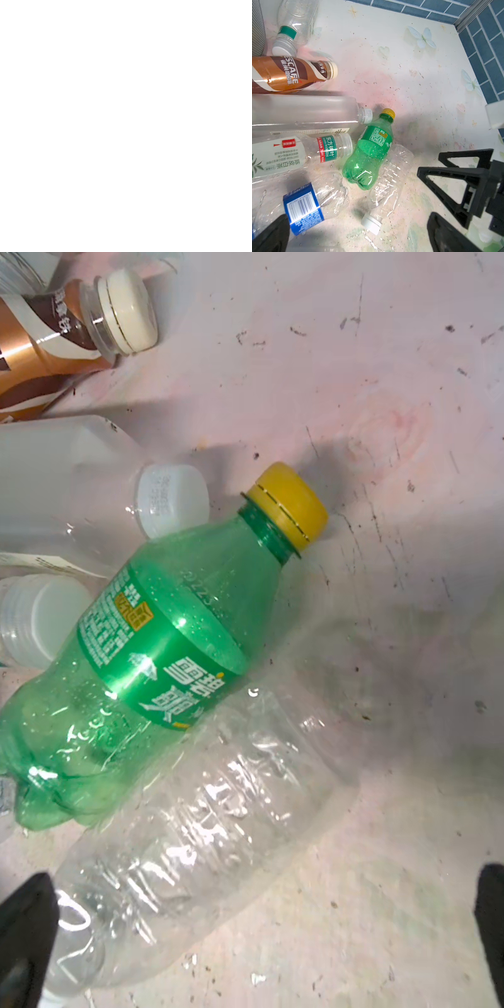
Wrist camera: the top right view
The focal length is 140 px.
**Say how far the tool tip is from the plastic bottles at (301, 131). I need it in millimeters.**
Looks like 174 mm.

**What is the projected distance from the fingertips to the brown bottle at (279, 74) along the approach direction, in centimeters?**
18.3 cm.

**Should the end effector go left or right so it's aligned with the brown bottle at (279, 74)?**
It's left for the brown bottle at (279, 74).

